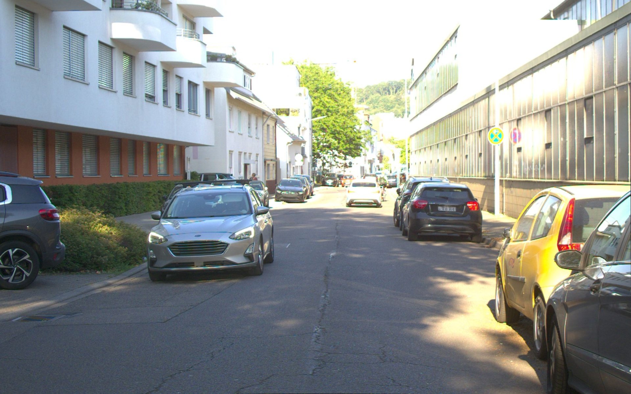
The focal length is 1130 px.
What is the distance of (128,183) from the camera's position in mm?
43314

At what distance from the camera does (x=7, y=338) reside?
463 inches

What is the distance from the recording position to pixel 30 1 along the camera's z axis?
29.8 m

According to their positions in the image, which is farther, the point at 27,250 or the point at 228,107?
the point at 228,107

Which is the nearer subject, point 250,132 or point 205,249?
point 205,249

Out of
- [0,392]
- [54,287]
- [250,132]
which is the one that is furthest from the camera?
[250,132]

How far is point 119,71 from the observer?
130ft

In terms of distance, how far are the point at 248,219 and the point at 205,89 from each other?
3863 centimetres

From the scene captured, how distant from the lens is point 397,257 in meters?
21.7

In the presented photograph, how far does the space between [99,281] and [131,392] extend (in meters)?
10.1

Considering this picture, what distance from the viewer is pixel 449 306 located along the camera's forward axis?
45.2ft

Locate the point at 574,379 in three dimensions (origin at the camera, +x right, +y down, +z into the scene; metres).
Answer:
(1.74, 1.24, 7.52)

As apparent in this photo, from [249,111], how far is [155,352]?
62.4 meters

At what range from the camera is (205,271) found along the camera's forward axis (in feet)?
57.3

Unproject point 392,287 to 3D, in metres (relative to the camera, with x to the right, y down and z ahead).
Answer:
(1.12, 1.33, 15.96)

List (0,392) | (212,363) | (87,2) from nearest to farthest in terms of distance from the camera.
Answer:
(0,392) → (212,363) → (87,2)

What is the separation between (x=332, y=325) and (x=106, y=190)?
29127mm

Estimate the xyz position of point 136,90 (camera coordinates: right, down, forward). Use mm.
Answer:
(-6572, -3781, 41790)

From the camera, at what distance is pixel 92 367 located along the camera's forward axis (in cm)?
964

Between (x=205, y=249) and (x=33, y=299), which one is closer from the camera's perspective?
(x=33, y=299)

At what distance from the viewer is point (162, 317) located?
13132 millimetres

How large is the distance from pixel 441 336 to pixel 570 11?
4860cm

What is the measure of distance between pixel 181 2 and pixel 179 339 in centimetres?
4024
